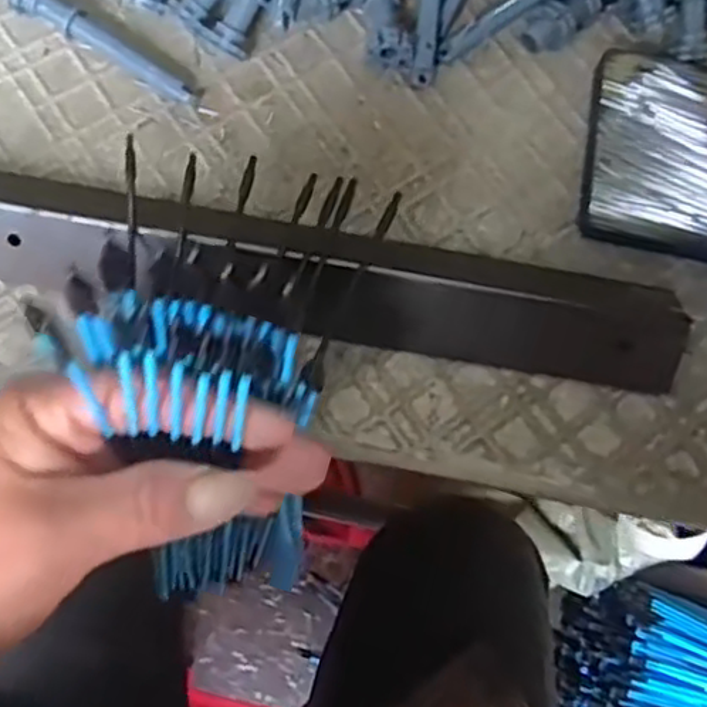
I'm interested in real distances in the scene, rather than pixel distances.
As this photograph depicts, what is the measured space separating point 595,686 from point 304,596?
34.9 cm

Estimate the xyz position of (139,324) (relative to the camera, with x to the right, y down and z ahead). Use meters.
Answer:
(-0.058, -0.008, 0.229)

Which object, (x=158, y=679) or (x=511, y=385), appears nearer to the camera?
(x=511, y=385)

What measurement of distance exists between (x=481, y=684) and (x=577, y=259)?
11.67 inches

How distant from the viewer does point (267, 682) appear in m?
1.02

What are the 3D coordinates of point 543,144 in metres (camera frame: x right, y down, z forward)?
(0.089, -0.098, 0.392)

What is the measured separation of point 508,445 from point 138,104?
0.737 feet

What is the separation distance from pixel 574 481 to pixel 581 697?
2.381 ft

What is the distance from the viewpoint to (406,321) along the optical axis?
1.162 feet

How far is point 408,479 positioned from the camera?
1033 mm

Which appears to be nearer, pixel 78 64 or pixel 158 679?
pixel 78 64

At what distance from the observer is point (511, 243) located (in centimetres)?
37.9

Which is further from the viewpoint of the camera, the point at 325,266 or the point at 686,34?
the point at 686,34

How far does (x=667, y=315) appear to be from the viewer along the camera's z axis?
35.5cm

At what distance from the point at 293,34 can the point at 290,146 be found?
5.9 centimetres

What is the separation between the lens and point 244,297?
13.37 inches

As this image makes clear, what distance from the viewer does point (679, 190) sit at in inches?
14.71

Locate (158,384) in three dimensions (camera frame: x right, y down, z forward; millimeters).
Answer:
(-56, 9, 241)

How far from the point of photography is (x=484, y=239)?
380mm

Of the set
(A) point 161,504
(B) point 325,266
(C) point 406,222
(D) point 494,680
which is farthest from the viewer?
(D) point 494,680

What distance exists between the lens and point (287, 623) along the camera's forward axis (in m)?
1.04

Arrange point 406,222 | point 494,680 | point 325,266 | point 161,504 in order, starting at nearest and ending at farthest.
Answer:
point 161,504 < point 325,266 < point 406,222 < point 494,680

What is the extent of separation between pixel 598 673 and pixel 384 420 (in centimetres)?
72.2
